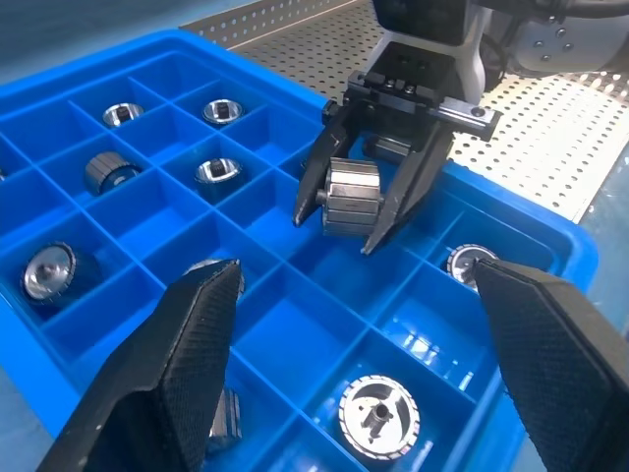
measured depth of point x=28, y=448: 17.0 centimetres
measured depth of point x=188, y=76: 32.8 centimetres
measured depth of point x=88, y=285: 20.9 centimetres
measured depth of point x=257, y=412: 18.3 centimetres
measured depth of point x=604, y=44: 20.7 centimetres
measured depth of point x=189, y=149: 26.1 centimetres
